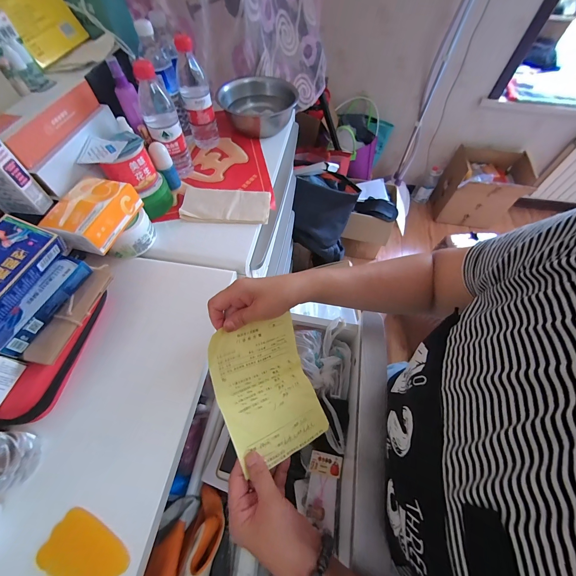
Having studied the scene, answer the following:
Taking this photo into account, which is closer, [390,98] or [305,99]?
[305,99]

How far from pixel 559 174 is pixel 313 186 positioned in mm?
1681

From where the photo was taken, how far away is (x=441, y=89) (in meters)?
1.305

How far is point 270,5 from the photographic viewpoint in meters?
0.689

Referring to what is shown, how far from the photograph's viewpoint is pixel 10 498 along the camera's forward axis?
0.294m

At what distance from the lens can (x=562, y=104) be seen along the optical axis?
1.360 metres

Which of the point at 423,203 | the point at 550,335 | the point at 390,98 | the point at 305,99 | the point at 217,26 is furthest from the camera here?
the point at 423,203

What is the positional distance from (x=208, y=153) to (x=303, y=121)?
916 millimetres

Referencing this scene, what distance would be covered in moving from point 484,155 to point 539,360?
1.943 metres

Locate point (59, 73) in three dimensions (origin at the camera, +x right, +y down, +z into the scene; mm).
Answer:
(-383, -360, 437)

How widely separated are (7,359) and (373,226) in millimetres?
1403

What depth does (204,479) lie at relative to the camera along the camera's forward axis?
1.248 ft

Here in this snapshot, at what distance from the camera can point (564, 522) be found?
149 millimetres

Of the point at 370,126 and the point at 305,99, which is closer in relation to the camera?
the point at 305,99

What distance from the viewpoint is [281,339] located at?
37.3 centimetres

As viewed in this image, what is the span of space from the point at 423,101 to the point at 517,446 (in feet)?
5.586

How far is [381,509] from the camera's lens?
0.331 metres

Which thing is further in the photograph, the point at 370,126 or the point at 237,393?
the point at 370,126

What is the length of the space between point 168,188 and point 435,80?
1.490m

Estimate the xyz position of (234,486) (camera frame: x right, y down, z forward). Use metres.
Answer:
(-0.059, 0.221, 0.290)

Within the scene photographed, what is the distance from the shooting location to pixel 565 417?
0.546 feet

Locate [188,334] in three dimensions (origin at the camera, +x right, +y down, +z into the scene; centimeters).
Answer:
(-17.6, 8.2, 45.9)

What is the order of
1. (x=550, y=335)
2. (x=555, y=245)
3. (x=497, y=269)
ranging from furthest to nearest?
1. (x=497, y=269)
2. (x=555, y=245)
3. (x=550, y=335)
